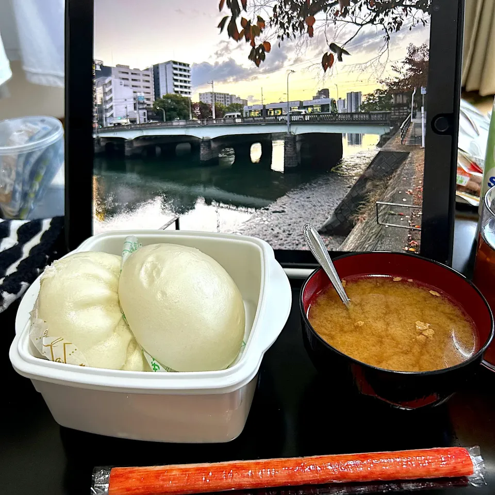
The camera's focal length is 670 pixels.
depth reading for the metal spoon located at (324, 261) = 46.8 cm
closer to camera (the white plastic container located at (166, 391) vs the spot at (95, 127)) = the white plastic container located at (166, 391)
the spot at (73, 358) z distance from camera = 39.5 cm
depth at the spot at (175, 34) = 54.3 cm
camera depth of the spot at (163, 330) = 40.8 cm
